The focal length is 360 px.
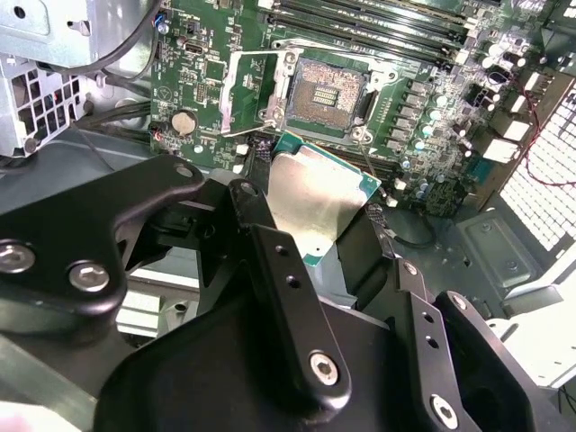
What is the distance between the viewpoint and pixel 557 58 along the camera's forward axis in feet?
0.854

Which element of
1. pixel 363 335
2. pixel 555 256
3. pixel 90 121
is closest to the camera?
pixel 363 335

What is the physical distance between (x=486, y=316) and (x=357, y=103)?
7.35 inches

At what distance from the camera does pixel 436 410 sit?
0.067m

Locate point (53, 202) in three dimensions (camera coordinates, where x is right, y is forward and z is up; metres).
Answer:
(-0.048, 0.072, 0.002)

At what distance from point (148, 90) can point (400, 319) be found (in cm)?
29.8

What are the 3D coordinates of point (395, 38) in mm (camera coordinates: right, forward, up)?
(82, 267, 133)

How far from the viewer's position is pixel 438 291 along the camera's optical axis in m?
0.275

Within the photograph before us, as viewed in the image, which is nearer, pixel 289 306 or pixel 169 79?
pixel 289 306

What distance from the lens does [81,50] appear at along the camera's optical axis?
203 mm

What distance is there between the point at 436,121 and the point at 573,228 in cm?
13.1

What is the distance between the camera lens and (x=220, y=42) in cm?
27.5

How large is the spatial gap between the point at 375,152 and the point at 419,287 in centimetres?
23.0

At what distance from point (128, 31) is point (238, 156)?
0.132m

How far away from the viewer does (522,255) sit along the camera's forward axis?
0.255 meters

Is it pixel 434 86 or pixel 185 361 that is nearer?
pixel 185 361

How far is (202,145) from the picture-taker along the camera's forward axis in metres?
0.326

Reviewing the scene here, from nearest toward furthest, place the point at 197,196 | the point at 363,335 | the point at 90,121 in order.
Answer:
the point at 363,335
the point at 197,196
the point at 90,121

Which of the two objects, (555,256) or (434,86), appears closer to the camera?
(555,256)

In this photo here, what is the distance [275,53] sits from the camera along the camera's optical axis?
27.7 centimetres

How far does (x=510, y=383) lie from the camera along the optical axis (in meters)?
0.088

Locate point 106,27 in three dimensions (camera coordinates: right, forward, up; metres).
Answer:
(-0.145, 0.283, 0.150)

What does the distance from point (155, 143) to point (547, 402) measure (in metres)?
0.321
